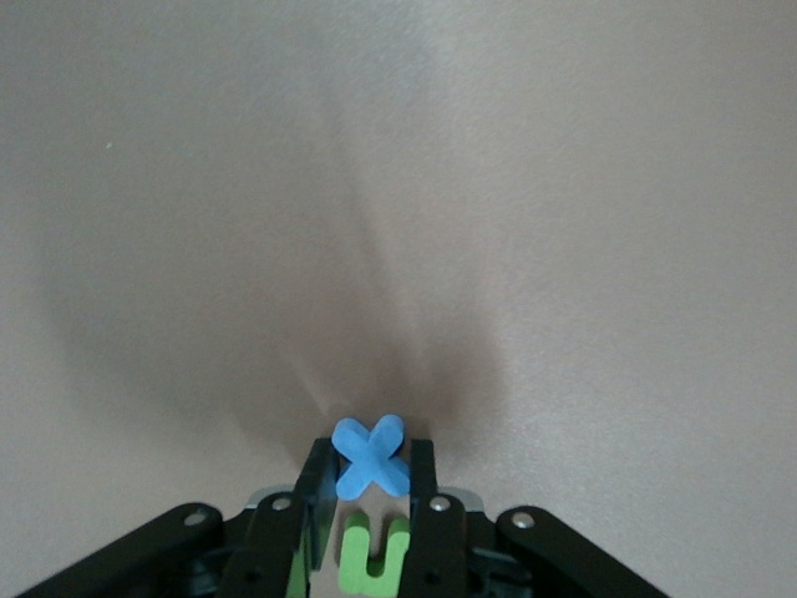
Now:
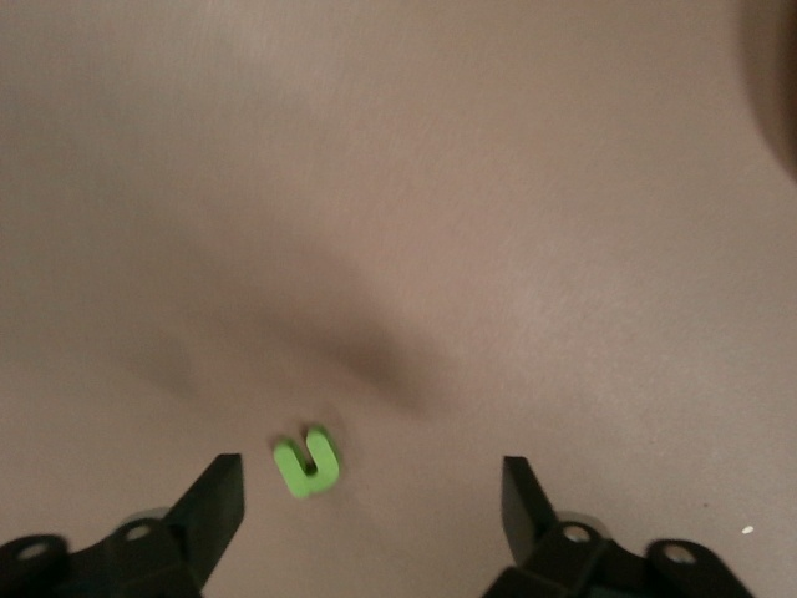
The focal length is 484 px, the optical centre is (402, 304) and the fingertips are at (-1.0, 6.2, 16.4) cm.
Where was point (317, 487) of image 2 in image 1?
[372, 595]
